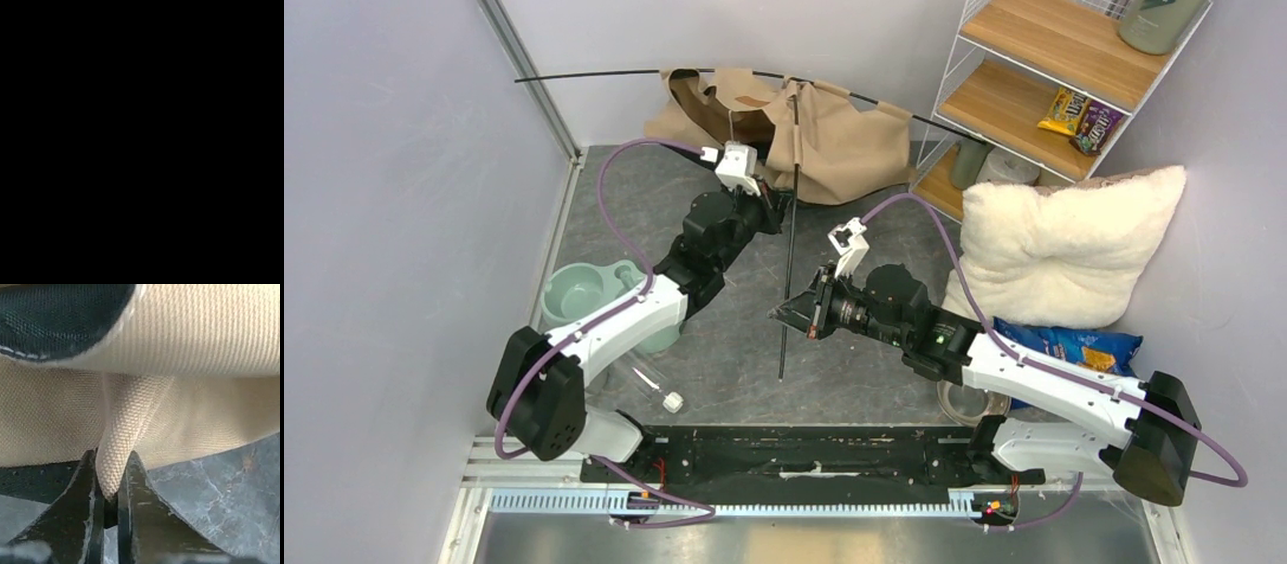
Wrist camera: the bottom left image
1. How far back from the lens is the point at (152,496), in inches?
approximately 4.1 in
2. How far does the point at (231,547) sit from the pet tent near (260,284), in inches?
approximately 16.2 in
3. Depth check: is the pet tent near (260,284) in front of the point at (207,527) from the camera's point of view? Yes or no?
yes
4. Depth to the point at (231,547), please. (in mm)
approximately 469 mm
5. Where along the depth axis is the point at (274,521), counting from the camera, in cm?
approximately 50.6 cm
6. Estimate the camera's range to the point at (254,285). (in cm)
approximately 9.1 cm
